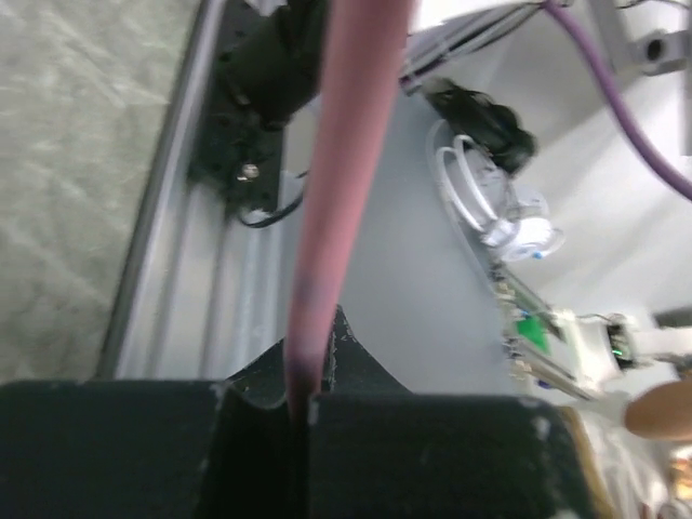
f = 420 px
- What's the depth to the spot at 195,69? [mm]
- Roughly 297 mm
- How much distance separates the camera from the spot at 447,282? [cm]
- Roughly 50.8 cm
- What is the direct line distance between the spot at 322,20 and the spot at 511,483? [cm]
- Roughly 26.5 cm
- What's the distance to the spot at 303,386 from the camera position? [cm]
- Roughly 7.7 cm
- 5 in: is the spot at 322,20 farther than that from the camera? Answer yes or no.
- Yes
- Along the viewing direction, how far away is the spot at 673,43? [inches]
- Roughly 21.6 in
